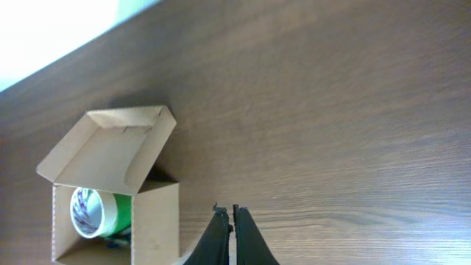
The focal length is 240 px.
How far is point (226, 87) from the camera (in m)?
0.380
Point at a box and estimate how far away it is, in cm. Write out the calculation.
Pixel: (101, 157)
Endpoints: (53, 190), (177, 184)
Size in the image = sqrt((177 - 53)^2 + (190 - 184)^2) = 124 px
Real size: about 22.1 cm
Distance = focal length * real size / size in the image = 240 * 22.1 / 124 = 42.8 cm
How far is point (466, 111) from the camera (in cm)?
25.7
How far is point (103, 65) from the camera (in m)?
0.504
